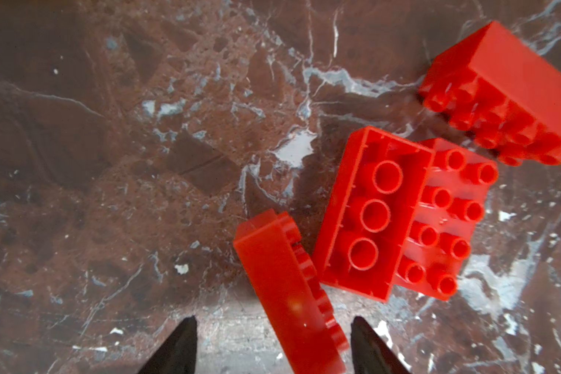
[INFO] TCP approach offset of the red lego at (502, 94): 4.2 centimeters
[INFO] hand lateral shift for the red lego at (502, 94): 9.1 centimeters right
[INFO] vertical error from the tool axis to the red lego at (502, 94), wrist view: 7.5 centimeters up
